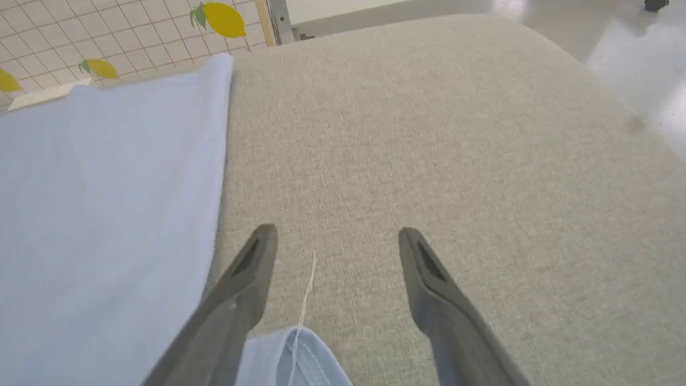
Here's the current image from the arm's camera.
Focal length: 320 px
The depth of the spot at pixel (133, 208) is 21.2 cm.
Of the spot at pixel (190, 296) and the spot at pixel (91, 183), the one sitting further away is the spot at pixel (91, 183).
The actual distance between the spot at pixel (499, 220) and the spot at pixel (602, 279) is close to 6.3 cm.
